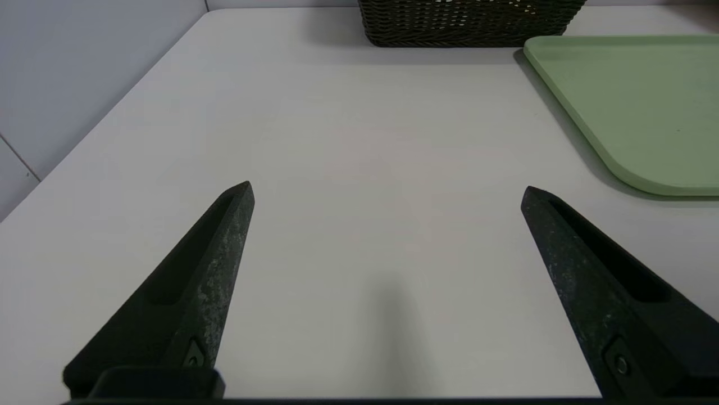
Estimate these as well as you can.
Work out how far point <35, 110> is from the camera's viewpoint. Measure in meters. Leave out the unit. 0.271
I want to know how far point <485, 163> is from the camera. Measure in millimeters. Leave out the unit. 272
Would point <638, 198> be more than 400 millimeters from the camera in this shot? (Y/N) N
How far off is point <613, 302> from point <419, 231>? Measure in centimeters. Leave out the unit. 15.0
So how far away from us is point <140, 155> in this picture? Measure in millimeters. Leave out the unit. 287
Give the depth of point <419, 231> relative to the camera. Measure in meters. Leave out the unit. 0.226
